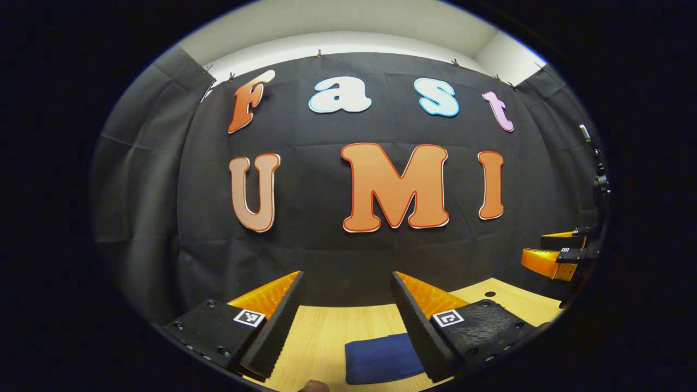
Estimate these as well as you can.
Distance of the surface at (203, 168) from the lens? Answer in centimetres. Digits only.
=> 54.5
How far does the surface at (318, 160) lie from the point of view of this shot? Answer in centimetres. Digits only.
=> 51.7
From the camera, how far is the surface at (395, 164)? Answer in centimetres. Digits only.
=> 50.2
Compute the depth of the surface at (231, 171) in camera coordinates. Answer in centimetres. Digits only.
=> 56.1
